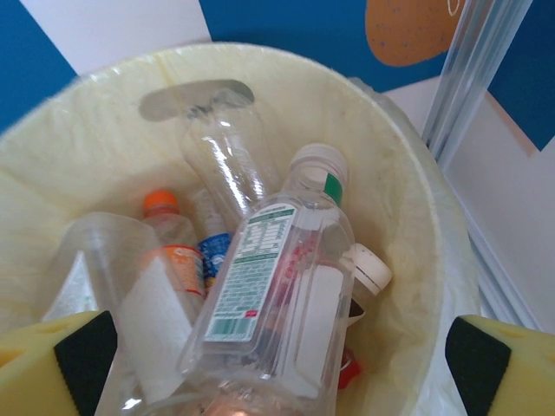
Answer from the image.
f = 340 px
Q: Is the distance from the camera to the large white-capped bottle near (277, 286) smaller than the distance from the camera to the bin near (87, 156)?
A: yes
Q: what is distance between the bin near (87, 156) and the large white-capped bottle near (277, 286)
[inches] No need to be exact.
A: The distance is about 6 in.
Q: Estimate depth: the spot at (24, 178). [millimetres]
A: Around 200 mm.
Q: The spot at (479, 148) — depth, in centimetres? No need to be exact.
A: 43 cm.
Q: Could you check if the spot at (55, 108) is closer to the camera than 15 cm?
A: no
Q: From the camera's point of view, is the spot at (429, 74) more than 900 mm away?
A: no
